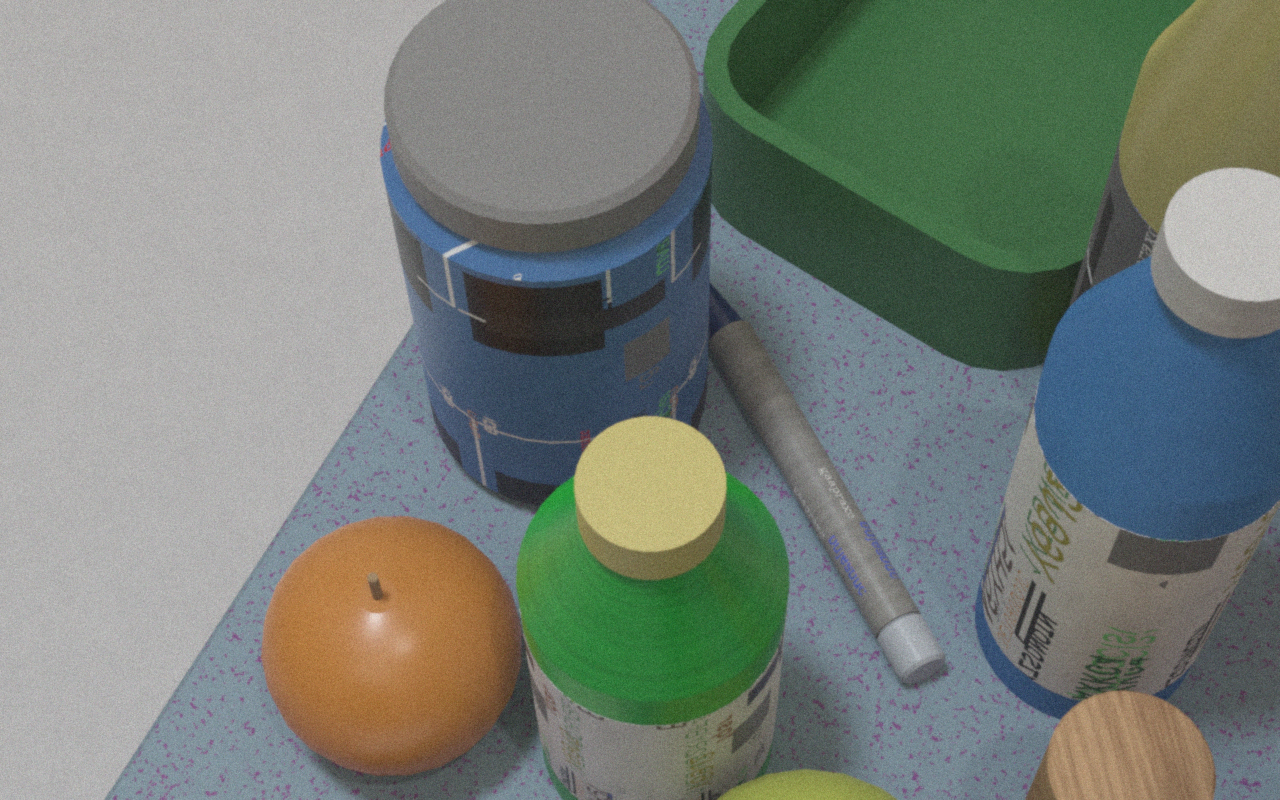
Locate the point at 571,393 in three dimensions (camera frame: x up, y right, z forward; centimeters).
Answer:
(0.2, -1.6, 51.0)

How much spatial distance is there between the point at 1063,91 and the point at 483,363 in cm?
22.4

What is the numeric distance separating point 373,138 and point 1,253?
0.26 metres

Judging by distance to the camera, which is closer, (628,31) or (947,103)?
(628,31)

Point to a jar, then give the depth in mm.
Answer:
[550,227], 454 mm

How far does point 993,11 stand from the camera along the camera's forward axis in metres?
0.65

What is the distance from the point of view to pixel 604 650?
17.17 inches

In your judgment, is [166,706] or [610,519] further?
[166,706]

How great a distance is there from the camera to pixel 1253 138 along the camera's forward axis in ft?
1.44

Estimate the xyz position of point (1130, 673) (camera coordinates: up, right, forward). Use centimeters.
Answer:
(-6.5, 11.7, 50.8)

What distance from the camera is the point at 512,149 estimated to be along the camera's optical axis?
0.46 meters

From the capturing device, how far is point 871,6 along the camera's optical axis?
0.65m

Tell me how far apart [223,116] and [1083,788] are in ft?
3.63

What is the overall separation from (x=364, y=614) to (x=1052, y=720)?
178 mm

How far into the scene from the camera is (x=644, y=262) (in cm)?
47.4

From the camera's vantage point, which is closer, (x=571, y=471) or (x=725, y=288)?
(x=571, y=471)

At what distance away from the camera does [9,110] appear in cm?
146.6

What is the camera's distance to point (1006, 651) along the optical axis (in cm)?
52.9
